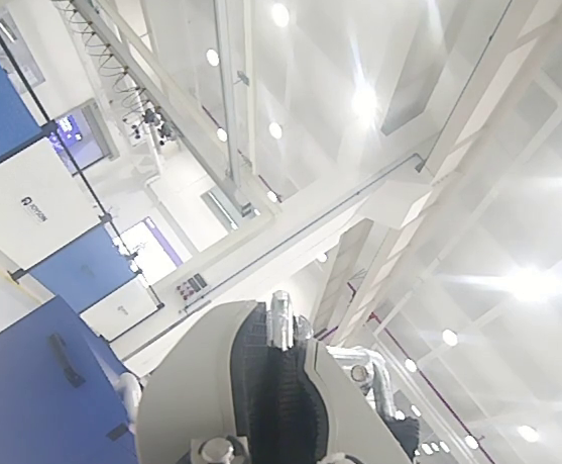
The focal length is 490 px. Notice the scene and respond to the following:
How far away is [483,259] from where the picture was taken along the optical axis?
18.259ft

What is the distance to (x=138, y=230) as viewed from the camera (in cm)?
645.8

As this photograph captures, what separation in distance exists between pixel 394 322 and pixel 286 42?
408.1 centimetres

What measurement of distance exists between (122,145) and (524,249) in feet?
17.550

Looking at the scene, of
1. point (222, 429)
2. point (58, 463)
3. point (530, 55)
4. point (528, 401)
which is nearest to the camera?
point (222, 429)

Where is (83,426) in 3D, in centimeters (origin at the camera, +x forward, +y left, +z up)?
(93.4, 41.2, -39.2)

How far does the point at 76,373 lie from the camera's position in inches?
38.77

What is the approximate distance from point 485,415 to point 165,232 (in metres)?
5.205

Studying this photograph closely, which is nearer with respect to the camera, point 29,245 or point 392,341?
point 29,245

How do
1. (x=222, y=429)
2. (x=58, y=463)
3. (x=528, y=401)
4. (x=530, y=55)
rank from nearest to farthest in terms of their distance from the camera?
(x=222, y=429) < (x=58, y=463) < (x=530, y=55) < (x=528, y=401)

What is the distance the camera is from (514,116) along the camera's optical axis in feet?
14.379

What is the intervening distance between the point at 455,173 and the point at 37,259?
4.060 m

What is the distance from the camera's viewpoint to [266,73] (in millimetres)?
6760

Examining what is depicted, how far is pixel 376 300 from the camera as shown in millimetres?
7312

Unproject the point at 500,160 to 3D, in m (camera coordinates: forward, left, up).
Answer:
(4.713, -2.056, 0.662)

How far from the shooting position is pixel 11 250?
402.4 cm

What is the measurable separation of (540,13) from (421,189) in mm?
1730

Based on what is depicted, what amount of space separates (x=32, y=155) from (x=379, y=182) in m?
2.950

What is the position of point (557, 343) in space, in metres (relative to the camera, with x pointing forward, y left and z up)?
(5.120, -3.070, -1.184)

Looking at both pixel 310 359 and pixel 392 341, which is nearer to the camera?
pixel 310 359

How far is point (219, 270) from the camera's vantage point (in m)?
5.162

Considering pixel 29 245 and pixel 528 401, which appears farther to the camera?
pixel 528 401

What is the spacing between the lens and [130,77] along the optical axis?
23.825 feet
